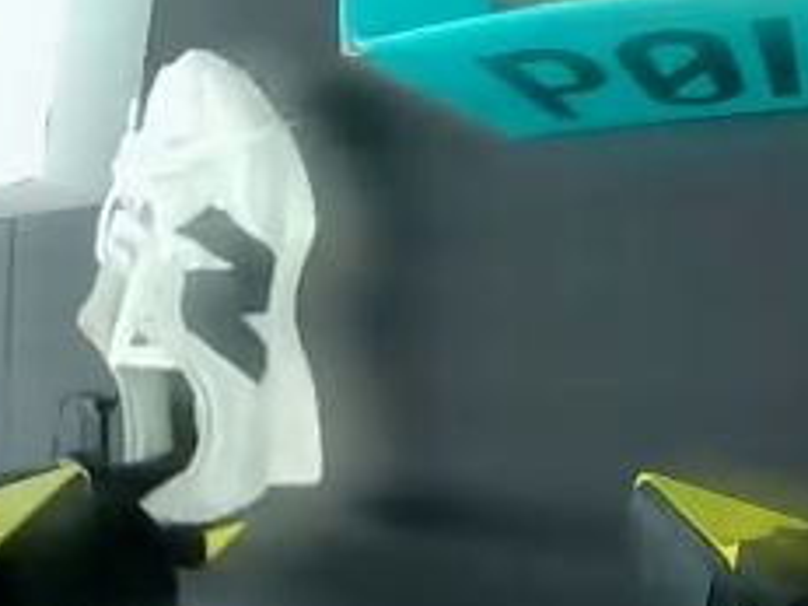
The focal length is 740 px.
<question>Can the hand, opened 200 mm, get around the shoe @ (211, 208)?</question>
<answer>yes</answer>
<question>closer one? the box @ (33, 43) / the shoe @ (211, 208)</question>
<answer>the shoe</answer>
